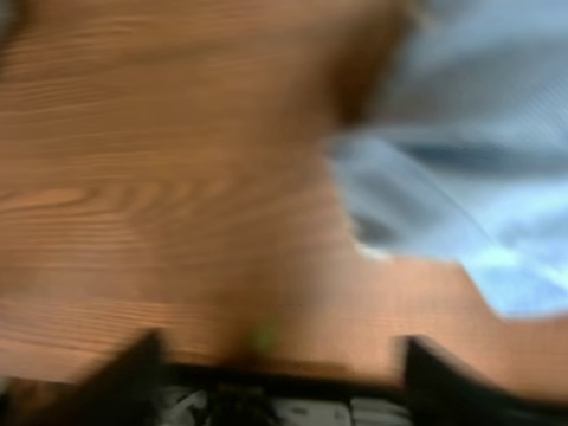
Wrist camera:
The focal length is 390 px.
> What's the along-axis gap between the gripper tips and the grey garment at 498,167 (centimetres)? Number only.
13.9
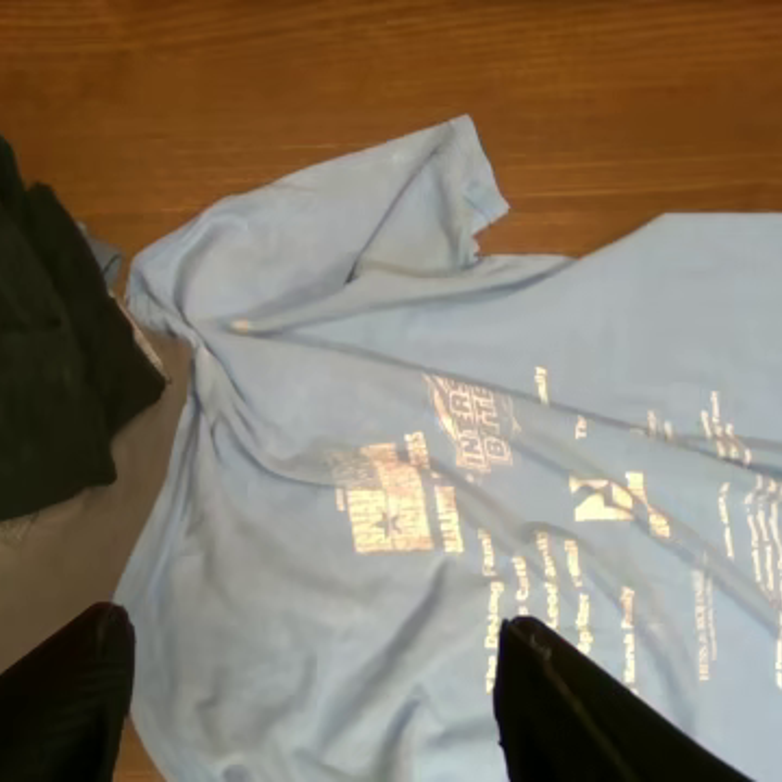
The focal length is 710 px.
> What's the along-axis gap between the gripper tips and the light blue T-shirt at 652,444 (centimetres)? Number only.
34.4
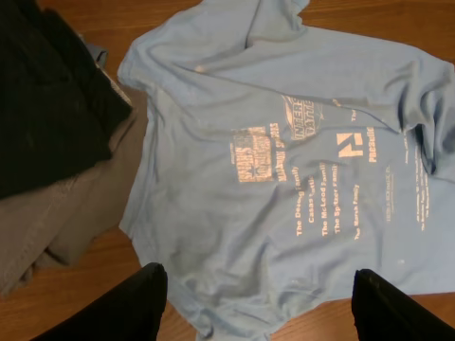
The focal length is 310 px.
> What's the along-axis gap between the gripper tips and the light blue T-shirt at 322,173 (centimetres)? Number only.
34.2
